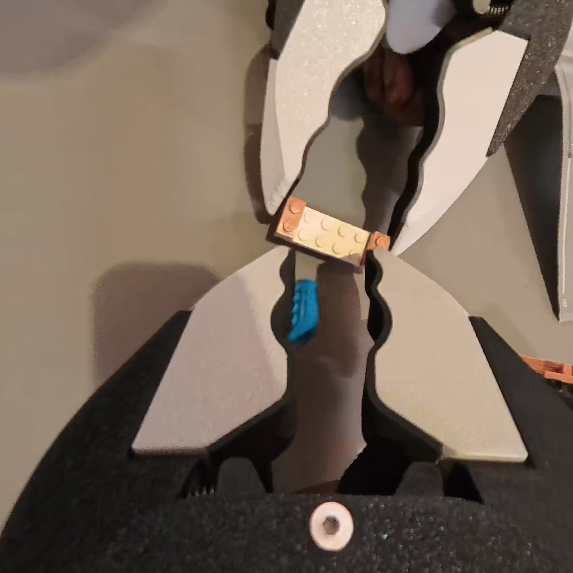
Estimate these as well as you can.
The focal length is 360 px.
(1) Is the surface at (334,83) more distant from the camera than 9 centimetres? Answer yes or no.
Solution: Yes
(2) In this picture, how far from the camera is the blue brick at (303,314)? (in centimetres)
Solution: The depth is 15.0 centimetres.
(3) From where this photo was taken, how far away is the surface at (368,64)? (in centimetres)
Solution: I'd say 18.0 centimetres.
(4) Report the depth value at the surface at (416,164). (in centimetres)
Solution: Roughly 13.8 centimetres from the viewpoint.
(5) What distance is the surface at (218,214) from the camera at? (in centimetres)
Solution: Somewhere near 16.8 centimetres.
(6) How far does the camera sit from the surface at (556,223)? (in centimetres)
Solution: Somewhere near 20.3 centimetres.
(7) Find the depth of the surface at (173,128). (in centimetres)
Solution: 17.5 centimetres or so.
(8) what depth is the surface at (309,80) at
(in centimetres)
Solution: Roughly 12.3 centimetres.
